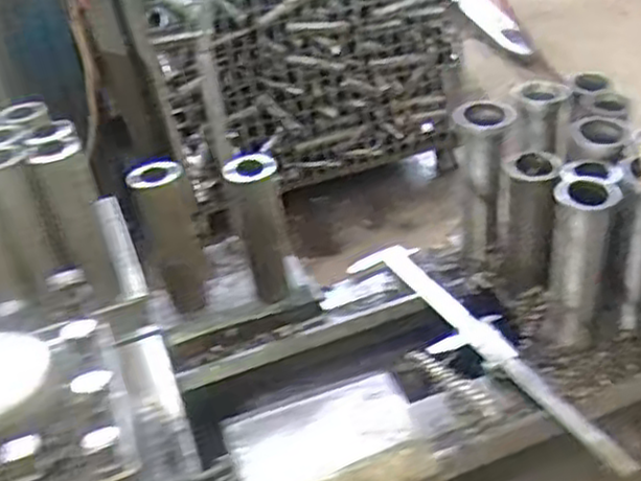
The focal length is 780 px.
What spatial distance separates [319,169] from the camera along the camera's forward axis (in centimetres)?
238.4

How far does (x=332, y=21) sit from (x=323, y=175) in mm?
477

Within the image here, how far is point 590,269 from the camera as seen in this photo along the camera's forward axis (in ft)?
2.35

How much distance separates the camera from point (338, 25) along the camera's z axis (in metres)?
2.17

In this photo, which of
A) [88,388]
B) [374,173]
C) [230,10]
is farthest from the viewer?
[374,173]

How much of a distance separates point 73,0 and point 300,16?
2.218 feet

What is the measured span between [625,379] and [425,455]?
0.28m

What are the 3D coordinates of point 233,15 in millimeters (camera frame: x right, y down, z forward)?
(-229, -597, 2090)

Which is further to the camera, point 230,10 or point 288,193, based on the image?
point 288,193

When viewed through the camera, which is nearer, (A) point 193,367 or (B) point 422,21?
(A) point 193,367

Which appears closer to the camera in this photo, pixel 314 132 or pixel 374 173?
pixel 314 132

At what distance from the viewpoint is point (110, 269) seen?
2.602 ft

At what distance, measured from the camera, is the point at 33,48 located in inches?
91.78

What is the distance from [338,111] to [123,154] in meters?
0.72

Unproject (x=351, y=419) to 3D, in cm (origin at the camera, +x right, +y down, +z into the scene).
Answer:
(2.4, 13.5, 58.5)

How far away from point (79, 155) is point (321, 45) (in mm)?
1519

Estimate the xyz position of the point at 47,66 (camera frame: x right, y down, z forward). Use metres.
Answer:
(-0.799, -0.511, 2.355)

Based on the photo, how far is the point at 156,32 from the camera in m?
2.08

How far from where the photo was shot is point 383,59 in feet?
7.40

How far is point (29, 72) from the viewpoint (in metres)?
2.36

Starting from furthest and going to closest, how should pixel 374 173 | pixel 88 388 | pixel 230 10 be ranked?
pixel 374 173 > pixel 230 10 > pixel 88 388

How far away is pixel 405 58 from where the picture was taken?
2.28 m

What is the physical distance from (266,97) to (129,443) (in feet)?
5.96
